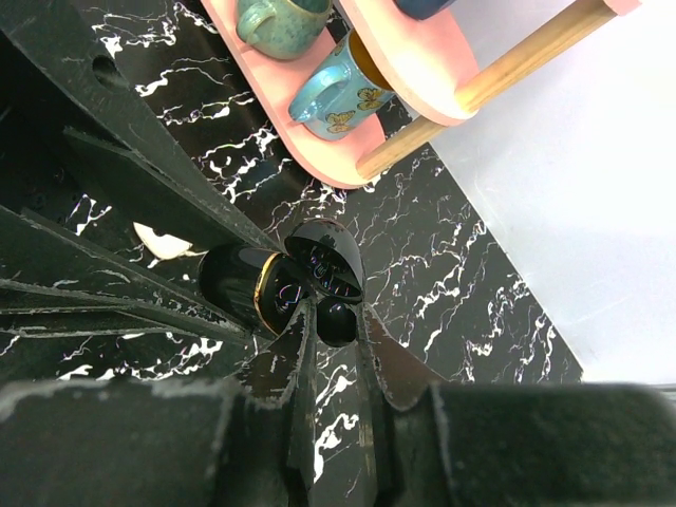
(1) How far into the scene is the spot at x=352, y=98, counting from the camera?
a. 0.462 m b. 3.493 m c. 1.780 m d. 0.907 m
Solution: a
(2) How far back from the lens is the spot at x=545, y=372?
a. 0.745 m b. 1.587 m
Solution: a
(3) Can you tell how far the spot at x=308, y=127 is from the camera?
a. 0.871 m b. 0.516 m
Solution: b
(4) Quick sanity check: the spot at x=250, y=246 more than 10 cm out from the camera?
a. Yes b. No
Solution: a
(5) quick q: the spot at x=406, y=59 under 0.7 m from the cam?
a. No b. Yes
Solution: b
